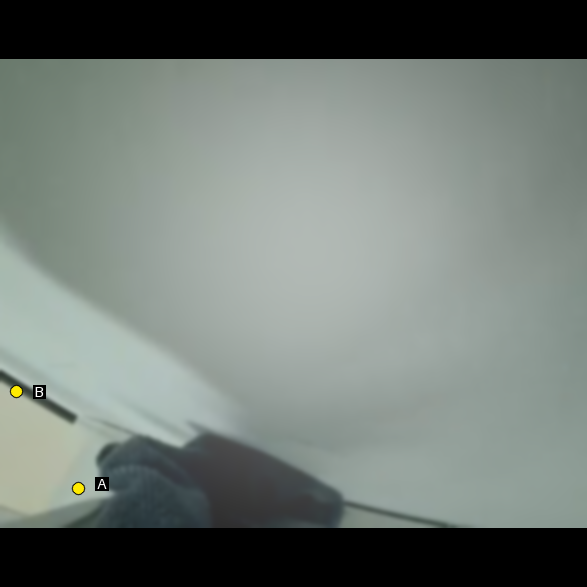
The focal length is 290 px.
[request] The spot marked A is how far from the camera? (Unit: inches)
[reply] 12.6 inches
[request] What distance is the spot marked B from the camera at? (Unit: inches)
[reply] 20.4 inches
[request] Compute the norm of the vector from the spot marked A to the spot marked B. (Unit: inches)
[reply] 18.0 inches
